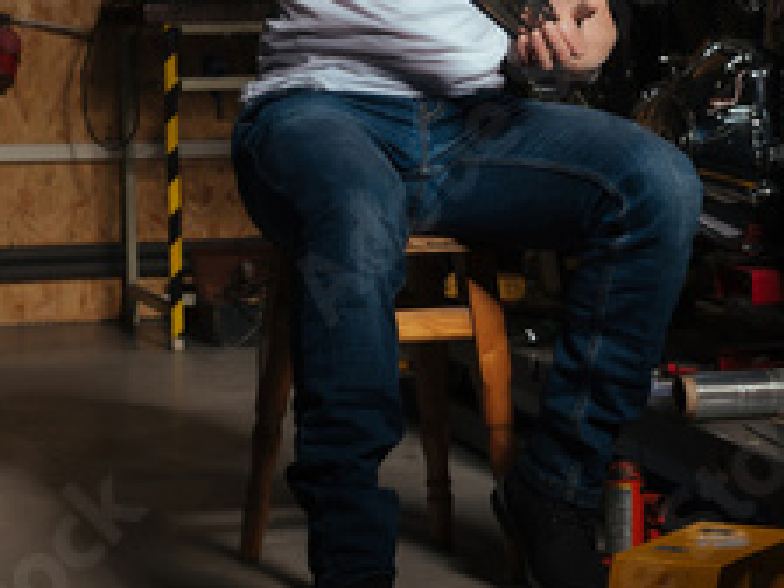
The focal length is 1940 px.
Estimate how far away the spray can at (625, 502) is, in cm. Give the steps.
Opposite edges: (622, 459), (624, 551)
Actual size ≈ 11.6 cm
Apparent size = √((624 - 622)² + (551 - 459)²) = 92 px
Depth = focal length · actual size / apparent size = 1940 · 11.6 / 92 = 244.6 cm
